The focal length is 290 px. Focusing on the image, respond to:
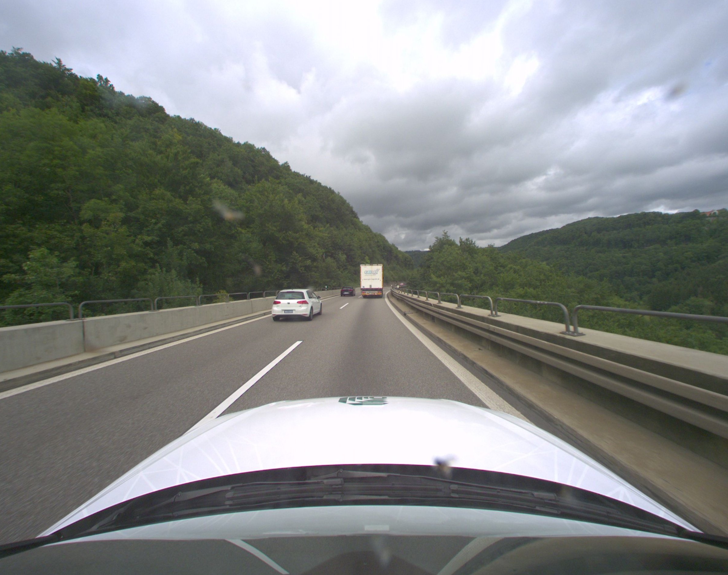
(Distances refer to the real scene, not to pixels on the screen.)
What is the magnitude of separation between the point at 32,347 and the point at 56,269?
20.2m

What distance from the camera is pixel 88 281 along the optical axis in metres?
19.9

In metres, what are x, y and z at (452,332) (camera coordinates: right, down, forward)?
(2.54, 1.28, 8.51)

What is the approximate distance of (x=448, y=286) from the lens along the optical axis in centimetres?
4909

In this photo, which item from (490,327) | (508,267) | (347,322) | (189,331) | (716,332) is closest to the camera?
(490,327)

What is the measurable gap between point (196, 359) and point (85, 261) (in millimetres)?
24476

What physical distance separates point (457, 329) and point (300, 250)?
3204 cm

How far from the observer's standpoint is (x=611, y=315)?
4565 cm

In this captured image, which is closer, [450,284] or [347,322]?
[347,322]

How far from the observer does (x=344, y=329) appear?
10187mm

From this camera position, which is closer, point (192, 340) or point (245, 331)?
point (192, 340)

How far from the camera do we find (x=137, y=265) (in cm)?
2237

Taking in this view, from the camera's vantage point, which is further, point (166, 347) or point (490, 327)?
point (166, 347)

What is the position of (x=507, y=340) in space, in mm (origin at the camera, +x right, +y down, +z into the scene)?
(2518, 923, 5240)

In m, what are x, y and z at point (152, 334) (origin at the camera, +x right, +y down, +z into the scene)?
(-6.15, 1.34, 8.49)

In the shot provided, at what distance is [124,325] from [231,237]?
36.6 metres

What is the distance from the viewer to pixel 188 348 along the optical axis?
7414mm

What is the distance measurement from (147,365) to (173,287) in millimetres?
20339

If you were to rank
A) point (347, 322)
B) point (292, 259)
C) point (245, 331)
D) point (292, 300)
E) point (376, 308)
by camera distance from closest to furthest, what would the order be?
point (245, 331), point (292, 300), point (347, 322), point (376, 308), point (292, 259)

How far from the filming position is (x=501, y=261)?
7619 cm

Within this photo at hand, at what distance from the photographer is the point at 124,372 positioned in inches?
212

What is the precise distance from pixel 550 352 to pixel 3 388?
7.98 m

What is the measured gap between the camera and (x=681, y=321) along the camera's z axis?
154ft
